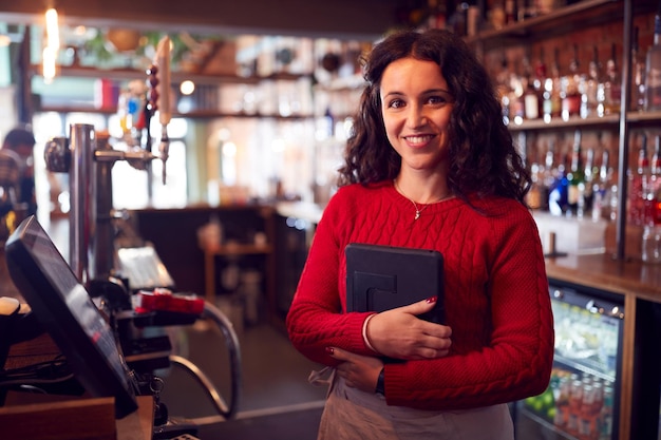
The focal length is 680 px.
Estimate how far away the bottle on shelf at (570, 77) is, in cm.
328.9
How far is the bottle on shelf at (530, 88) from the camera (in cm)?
349.3
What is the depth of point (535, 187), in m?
3.580
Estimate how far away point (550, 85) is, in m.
3.467
